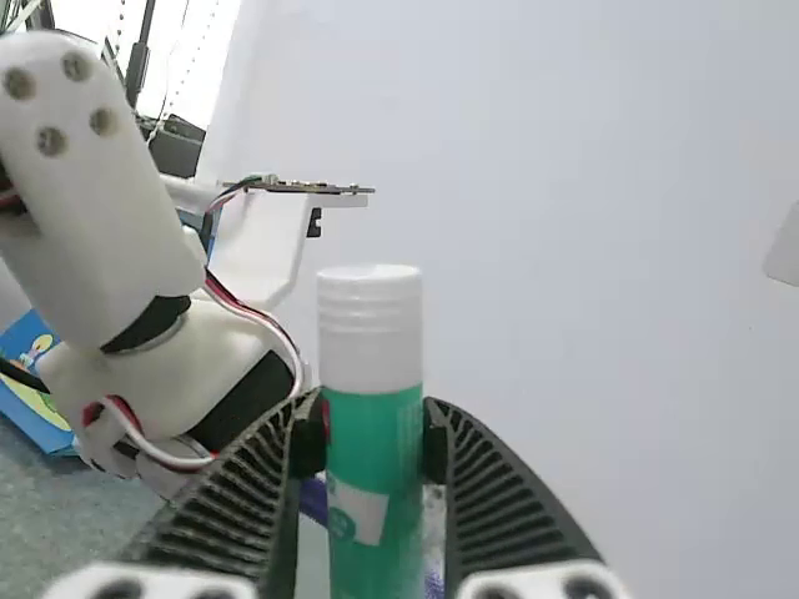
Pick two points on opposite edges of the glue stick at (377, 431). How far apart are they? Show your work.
True span ≈ 1.9 cm
Endpoints: (330, 432), (422, 431)
Apparent span = √((422 − 330)² + (432 − 431)²) = 92 px
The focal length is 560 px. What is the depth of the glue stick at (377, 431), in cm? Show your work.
Distance = focal length × true span / apparent span = 560 × 1.9 / 92 = 11.6 cm
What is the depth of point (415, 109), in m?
0.545
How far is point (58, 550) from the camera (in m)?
0.386
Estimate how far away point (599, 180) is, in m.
0.458
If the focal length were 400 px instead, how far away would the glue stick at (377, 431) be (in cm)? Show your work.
Distance = focal length × true span / apparent span = 400 × 1.9 / 92 = 8.3 cm
